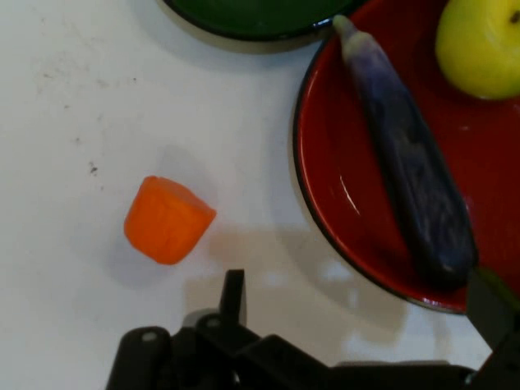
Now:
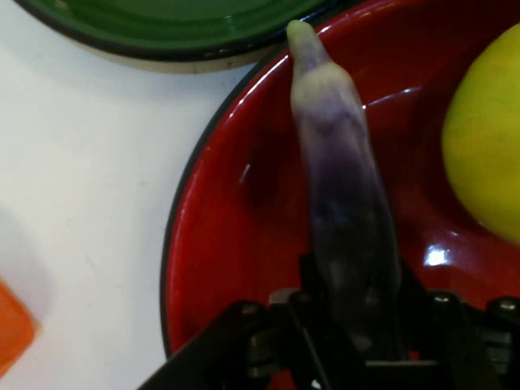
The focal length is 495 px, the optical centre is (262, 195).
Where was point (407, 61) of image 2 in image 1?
[404, 20]
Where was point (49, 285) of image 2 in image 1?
[216, 187]
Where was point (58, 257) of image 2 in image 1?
[219, 170]
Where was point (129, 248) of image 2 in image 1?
[260, 157]
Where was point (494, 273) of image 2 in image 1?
[474, 127]
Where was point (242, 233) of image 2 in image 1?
[327, 132]
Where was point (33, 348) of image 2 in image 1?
[211, 226]
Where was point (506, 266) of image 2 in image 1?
[480, 122]
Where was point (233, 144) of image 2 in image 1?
[318, 77]
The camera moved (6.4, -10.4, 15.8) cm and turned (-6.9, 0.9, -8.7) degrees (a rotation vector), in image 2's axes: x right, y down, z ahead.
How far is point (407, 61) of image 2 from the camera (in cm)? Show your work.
In image 1: (404, 20)
Lens distortion: small
With the camera's turn undone = (404, 20) rotated by (6.9, -0.9, 8.7) degrees = (433, -25)
Parallax in y = -25 - 61 = -86 px
Pixels from centre = -25 - 195 = -220 px
Depth = (focal length · move down - pixels from centre · move ahead) / parallax = (495 · (-10.4) - (-220) · 15.8) / (-86) = (-5148 - (-3476)) / (-86) = -1672 / (-86) = 19.4 cm
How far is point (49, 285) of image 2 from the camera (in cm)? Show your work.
In image 1: (216, 187)
Lens distortion: small
With the camera's turn undone = (216, 187) rotated by (6.9, -0.9, 8.7) degrees = (214, 120)
Parallax in x = 214 - 49 = 165 px
Pixels from centre = 214 - 262 = -48 px
Depth = (focal length · move right - pixels from centre · move ahead) / parallax = (495 · 6.4 - (-48) · 15.8) / 165 = (3168 - (-758.4)) / 165 = 3926.4 / 165 = 23.8 cm
